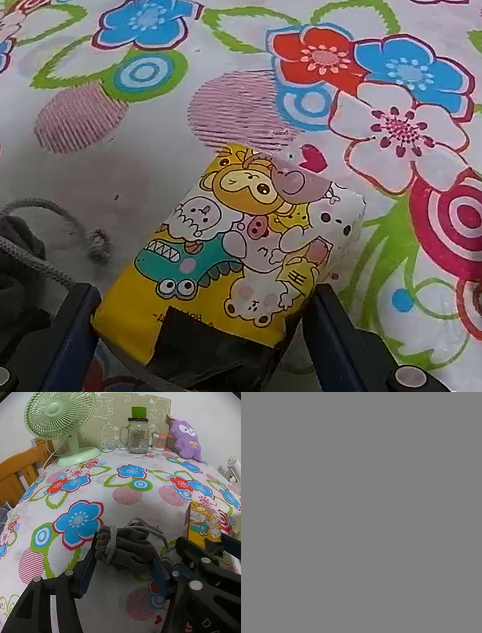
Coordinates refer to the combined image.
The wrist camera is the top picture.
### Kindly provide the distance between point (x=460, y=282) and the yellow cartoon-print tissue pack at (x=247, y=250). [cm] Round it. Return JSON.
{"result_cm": 9}

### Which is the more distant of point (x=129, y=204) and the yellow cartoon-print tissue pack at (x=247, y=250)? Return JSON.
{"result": "point (x=129, y=204)"}

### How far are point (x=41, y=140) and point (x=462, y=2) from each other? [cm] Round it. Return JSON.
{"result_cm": 31}

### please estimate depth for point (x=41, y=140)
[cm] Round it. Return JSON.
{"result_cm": 20}

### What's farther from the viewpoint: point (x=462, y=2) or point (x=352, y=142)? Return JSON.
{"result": "point (x=462, y=2)"}

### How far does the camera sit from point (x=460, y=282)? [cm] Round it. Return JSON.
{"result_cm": 14}

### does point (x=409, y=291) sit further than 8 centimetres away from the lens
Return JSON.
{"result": true}

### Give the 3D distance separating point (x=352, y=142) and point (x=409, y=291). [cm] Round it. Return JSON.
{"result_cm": 7}

